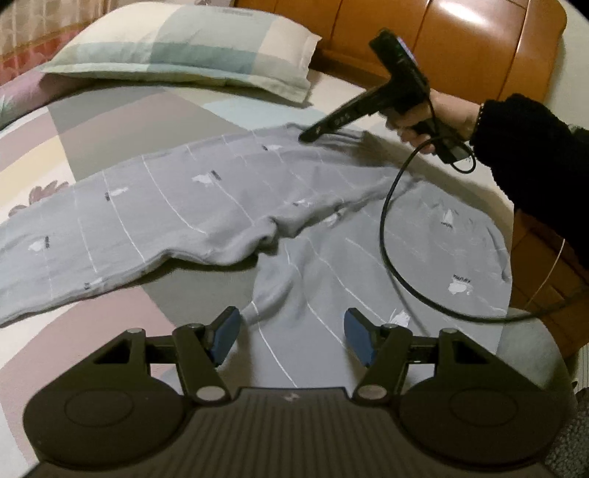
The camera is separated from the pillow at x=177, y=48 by 41.4 centimeters.
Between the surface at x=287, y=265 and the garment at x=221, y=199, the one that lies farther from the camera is the garment at x=221, y=199.
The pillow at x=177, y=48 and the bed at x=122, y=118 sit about 20.4 centimeters from each other.
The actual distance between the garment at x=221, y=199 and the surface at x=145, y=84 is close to 46.9 centimeters.
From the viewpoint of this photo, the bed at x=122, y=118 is 35.8 centimeters away.
